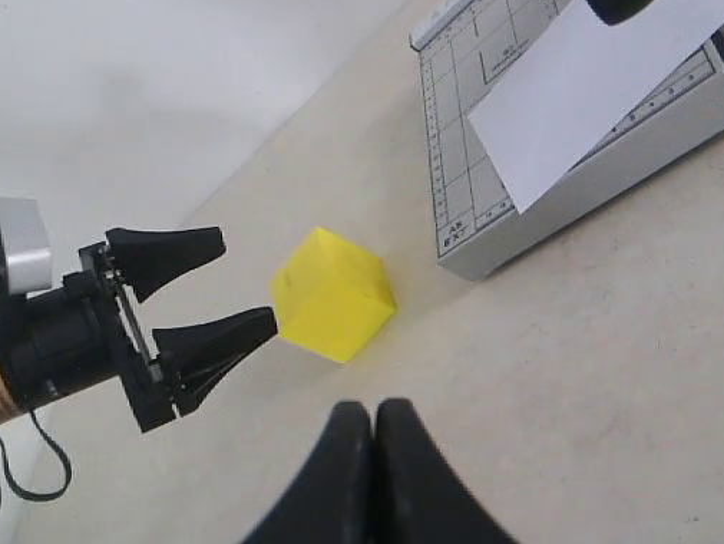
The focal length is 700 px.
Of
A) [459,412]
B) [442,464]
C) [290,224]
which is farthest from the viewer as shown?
[290,224]

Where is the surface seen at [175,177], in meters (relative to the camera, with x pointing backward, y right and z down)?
(-0.873, -0.229, -0.117)

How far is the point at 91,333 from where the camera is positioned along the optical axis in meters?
0.418

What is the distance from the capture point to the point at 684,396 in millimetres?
302

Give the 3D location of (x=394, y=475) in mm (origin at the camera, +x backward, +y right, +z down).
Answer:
(-91, 4, 26)

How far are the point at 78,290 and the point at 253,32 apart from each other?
38.9 centimetres

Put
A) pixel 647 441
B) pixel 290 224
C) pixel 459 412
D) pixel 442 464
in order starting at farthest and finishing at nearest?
pixel 290 224 → pixel 459 412 → pixel 647 441 → pixel 442 464

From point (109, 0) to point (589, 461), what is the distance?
605 mm

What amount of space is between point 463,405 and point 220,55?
489 millimetres

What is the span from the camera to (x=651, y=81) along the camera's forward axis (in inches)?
13.05

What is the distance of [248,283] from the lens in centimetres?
71.5

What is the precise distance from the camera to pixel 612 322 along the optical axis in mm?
346

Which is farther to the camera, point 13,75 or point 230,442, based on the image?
point 13,75

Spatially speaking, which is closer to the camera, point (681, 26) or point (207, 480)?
point (681, 26)

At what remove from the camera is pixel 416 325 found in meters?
0.469

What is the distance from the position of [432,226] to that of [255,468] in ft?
0.775

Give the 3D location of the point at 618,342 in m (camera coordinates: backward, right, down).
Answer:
(-0.340, 0.124, 0.034)

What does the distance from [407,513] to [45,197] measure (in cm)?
91.5

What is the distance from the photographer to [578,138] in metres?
0.352

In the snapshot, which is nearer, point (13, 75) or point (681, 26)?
point (681, 26)

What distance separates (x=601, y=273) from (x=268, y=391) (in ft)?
1.050

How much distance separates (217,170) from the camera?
2.837 ft

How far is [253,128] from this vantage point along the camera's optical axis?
81.4cm
